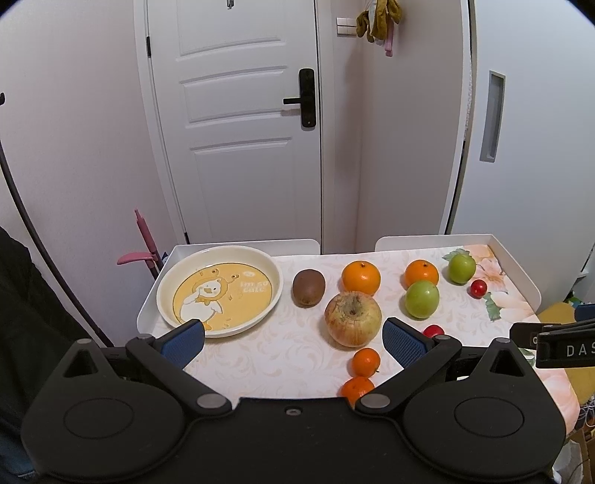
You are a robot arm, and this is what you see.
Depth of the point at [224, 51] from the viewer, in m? 0.951 m
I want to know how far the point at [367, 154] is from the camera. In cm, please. 114.7 cm
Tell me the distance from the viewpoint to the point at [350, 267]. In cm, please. 42.3 cm
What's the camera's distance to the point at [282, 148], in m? 1.240 m
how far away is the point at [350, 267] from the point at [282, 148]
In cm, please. 98.5 cm
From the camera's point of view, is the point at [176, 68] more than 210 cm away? no
